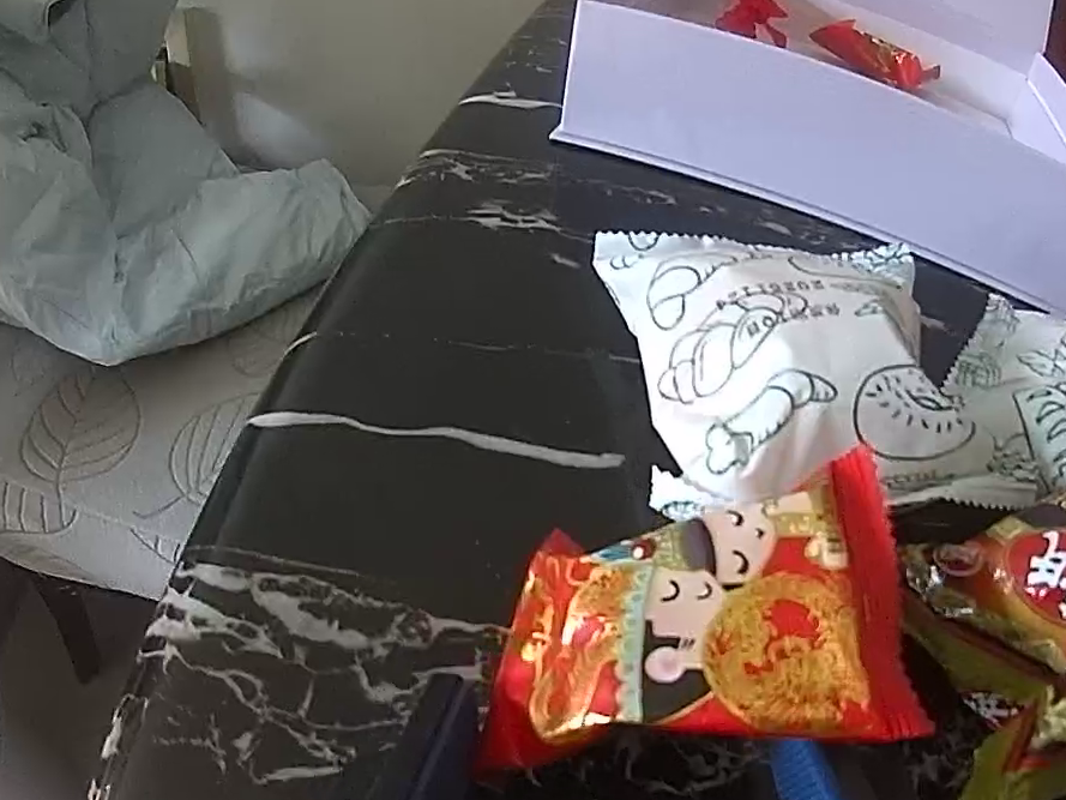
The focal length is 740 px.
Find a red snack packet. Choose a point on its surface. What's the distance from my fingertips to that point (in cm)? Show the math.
Where the fingertips would meet: pixel (623, 684), depth ~ 13.1 cm
Red snack packet: pixel (757, 620), depth ~ 10.6 cm
Ahead = object depth - fingertip depth = 10.6 - 13.1 = -2.5 cm
Right of the fingertips ~ 2.0 cm
Down from the fingertips ~ -1.6 cm
Distance = sqrt(ahead**2 + right**2 + down**2) = sqrt((-2.5)**2 + 2.0**2 + (-1.6)**2) = 3.6 cm
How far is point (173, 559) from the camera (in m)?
0.45
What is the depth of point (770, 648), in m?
0.10
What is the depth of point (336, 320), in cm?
19.0
